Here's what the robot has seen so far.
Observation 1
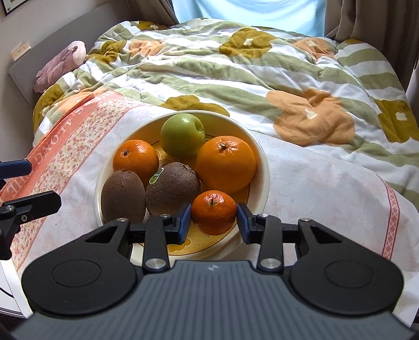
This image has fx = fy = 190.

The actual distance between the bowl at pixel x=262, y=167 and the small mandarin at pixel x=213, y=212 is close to 8.5 cm.
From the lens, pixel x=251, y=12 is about 106.0 cm away.
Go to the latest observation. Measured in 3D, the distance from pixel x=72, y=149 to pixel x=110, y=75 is 76.0 cm.
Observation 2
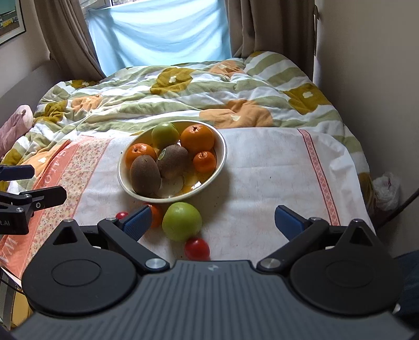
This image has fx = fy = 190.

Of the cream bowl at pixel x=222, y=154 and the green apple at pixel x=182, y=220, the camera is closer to the green apple.
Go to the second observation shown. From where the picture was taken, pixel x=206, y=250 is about 23.0 cm away.
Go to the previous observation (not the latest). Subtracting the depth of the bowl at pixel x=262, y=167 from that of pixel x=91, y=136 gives 13.3 cm.
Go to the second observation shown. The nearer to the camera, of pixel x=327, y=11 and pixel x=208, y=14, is pixel x=327, y=11.
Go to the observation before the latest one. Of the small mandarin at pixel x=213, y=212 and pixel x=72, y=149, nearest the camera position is the small mandarin at pixel x=213, y=212.
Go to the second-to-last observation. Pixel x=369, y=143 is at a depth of 41.9 cm.
